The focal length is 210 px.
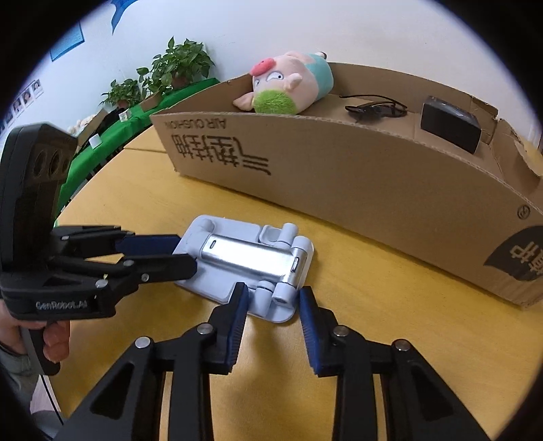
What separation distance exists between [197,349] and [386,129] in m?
0.322

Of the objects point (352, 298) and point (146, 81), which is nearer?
point (352, 298)

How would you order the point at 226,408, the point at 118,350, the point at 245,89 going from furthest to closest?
1. the point at 245,89
2. the point at 118,350
3. the point at 226,408

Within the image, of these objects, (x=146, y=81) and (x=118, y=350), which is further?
(x=146, y=81)

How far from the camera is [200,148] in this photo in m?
0.179

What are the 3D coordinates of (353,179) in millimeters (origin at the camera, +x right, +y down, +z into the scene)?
(48, -32, 115)

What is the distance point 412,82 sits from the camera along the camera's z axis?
24.1 cm

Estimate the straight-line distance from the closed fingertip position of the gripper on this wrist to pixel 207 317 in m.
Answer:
0.052

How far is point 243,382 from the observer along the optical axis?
0.102m

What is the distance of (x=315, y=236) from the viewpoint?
0.159 metres

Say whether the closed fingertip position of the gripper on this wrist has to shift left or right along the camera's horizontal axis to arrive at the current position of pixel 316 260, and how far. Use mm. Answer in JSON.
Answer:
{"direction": "right", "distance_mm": 30}

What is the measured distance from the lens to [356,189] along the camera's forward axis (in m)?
0.118

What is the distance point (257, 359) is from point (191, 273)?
0.236 feet

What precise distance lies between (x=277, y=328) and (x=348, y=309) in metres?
0.046

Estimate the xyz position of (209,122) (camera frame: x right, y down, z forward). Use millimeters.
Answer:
(-51, -89, 145)

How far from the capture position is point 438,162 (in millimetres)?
72

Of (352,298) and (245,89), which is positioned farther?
(245,89)

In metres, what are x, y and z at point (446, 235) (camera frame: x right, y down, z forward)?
(0.107, 0.001, 0.096)

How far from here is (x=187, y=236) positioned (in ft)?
0.536

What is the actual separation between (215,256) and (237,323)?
5.8 cm

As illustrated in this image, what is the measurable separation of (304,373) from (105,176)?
0.516m

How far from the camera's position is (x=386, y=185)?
103 mm

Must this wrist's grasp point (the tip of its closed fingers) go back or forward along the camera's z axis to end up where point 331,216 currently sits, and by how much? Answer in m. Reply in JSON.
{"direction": "forward", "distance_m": 0.023}

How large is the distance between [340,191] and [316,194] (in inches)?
0.78

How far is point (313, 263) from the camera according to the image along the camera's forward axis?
5.74 inches

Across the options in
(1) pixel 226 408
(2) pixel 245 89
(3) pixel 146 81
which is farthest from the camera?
(3) pixel 146 81

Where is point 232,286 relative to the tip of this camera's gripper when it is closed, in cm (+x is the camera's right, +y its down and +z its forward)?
(-2.8, -0.2, 0.1)
